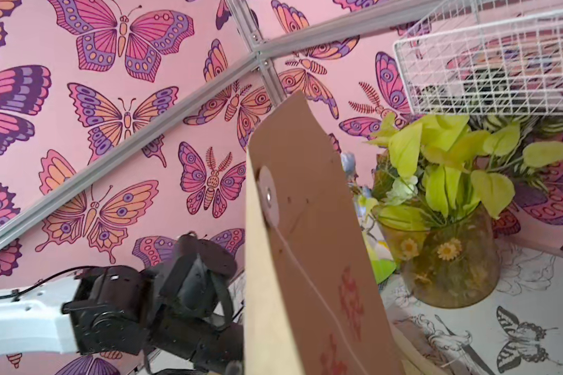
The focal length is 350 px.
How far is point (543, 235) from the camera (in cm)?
56.3
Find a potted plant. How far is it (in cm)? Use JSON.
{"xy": [452, 163], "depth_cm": 40.8}
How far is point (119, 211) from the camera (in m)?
0.786
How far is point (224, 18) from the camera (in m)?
0.832
